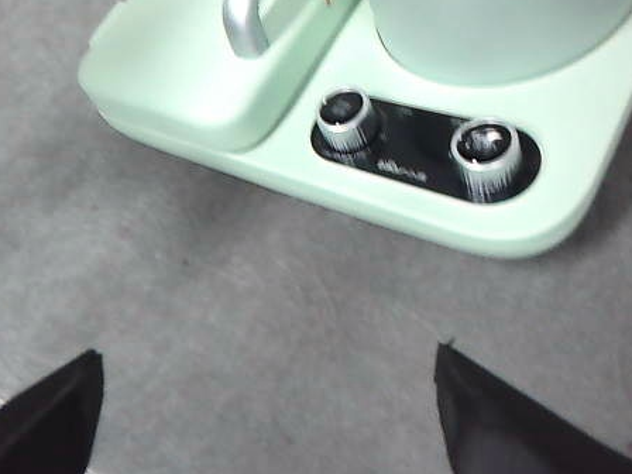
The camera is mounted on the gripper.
Question: After mirroring the image left-to-right, on which side of the gripper, right or left, would the steamer sit?
Answer: left

Question: Would a rule saying the gripper must be to the left of the steamer, in the camera's view, be satisfied?
Answer: yes

